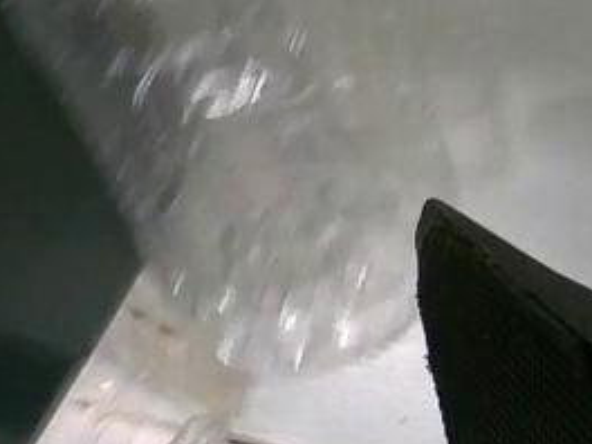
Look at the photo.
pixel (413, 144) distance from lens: 199 mm
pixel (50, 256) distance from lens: 185 mm
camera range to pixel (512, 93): 176 mm
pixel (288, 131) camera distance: 205 mm
